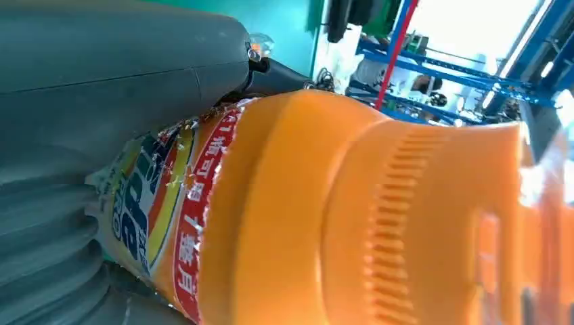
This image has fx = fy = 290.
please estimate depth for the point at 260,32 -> 52.7 cm
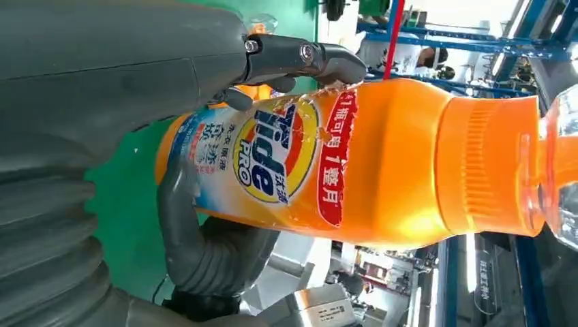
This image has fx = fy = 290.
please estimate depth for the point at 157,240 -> 40.9 cm
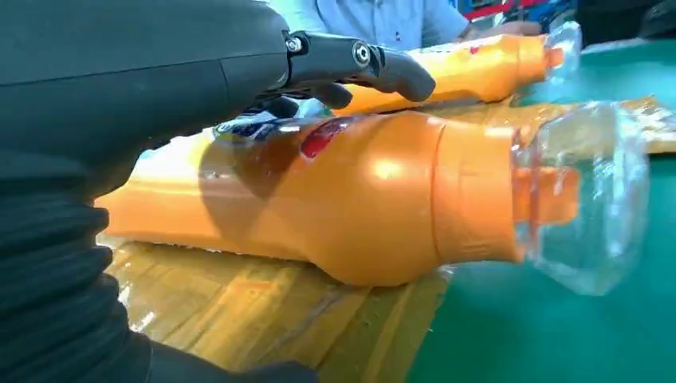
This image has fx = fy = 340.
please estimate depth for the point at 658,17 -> 48.7 cm
